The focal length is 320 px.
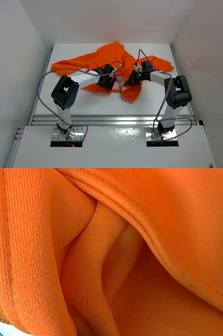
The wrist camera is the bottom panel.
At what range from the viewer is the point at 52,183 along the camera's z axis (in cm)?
12.7

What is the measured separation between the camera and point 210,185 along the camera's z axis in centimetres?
13.8

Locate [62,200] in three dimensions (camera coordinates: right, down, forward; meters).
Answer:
(-0.020, -0.020, 0.130)

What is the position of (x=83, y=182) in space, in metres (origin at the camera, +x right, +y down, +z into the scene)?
(-0.012, -0.028, 0.135)

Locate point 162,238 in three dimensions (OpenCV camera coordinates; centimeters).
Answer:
(2.0, -0.5, 13.2)

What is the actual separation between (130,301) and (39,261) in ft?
0.194

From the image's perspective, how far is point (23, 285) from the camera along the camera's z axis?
0.358 feet

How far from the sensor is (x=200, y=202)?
0.456 ft

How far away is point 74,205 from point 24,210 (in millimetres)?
24

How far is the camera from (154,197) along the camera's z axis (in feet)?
0.457

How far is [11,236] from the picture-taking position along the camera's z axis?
11.3 cm

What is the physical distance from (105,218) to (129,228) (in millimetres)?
12

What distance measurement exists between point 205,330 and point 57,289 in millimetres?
72

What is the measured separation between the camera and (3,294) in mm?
108

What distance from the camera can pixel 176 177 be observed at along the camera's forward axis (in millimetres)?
143

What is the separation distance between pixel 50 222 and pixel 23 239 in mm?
16

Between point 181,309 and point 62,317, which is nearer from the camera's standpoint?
point 62,317

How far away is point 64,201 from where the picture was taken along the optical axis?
0.429 ft

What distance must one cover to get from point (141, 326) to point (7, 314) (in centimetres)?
6.7

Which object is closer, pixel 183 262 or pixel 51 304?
pixel 51 304
